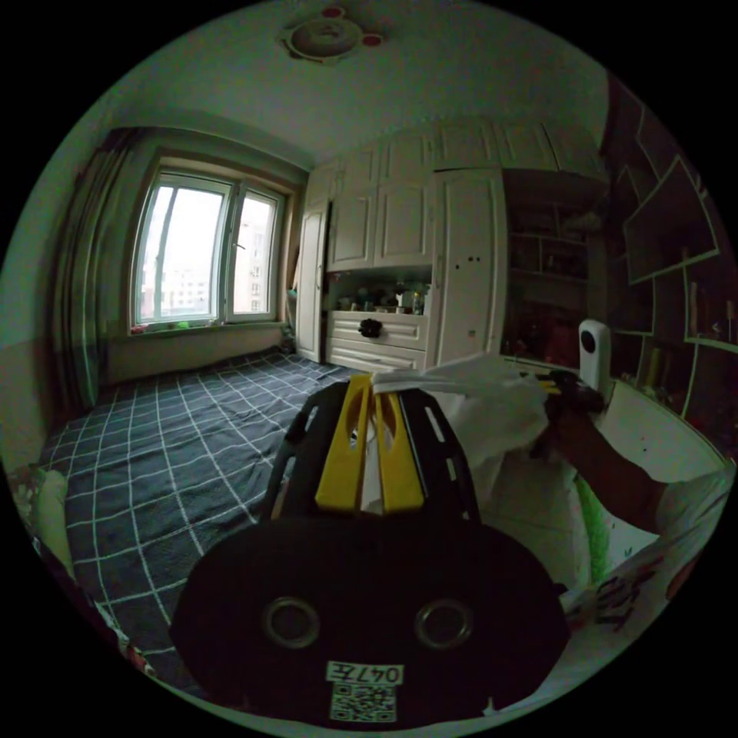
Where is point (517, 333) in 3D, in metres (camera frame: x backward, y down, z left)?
(-1.908, -0.463, -1.492)

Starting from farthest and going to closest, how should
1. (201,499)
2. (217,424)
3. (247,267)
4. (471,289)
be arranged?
(247,267)
(471,289)
(217,424)
(201,499)

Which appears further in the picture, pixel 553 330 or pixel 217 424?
pixel 553 330

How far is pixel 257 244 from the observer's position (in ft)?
7.710

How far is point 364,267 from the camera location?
2.129 metres

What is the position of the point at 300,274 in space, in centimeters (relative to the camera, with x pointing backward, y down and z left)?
(-251.3, -132.7, 92.7)

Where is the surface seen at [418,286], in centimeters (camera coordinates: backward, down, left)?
(-219.4, -99.4, -49.9)

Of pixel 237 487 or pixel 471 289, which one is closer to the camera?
pixel 237 487

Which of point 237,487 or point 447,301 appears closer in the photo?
point 237,487

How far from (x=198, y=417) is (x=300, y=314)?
1.881m

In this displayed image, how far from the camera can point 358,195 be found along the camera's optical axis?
1937mm

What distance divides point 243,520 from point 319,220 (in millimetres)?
2892

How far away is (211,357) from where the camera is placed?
2.050 meters

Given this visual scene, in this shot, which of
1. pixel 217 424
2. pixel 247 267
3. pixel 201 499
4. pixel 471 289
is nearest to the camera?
pixel 201 499

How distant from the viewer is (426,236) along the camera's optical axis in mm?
1742

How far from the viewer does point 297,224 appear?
2500mm

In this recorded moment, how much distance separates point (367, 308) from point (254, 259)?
1.712 m

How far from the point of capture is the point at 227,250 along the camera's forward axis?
6.667 feet

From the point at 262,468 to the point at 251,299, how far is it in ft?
8.154

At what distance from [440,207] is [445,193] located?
0.166 m

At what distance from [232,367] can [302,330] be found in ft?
3.307

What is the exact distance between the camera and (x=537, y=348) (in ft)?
5.933

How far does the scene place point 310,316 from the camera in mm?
2558
